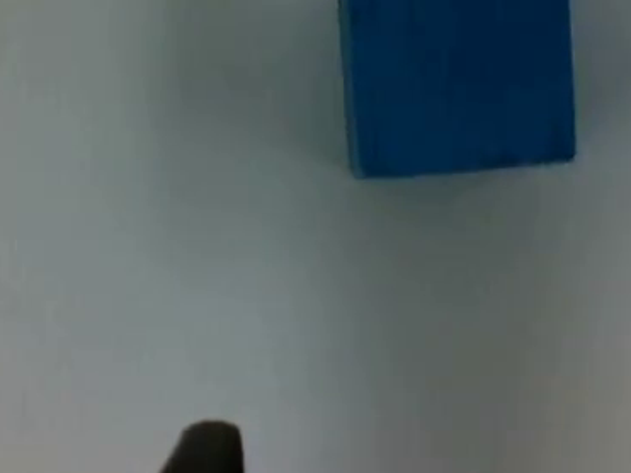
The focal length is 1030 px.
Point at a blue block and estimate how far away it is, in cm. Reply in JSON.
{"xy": [456, 36], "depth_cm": 23.0}
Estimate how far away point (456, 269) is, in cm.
28.1
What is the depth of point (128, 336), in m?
0.284
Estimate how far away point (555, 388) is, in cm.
28.1
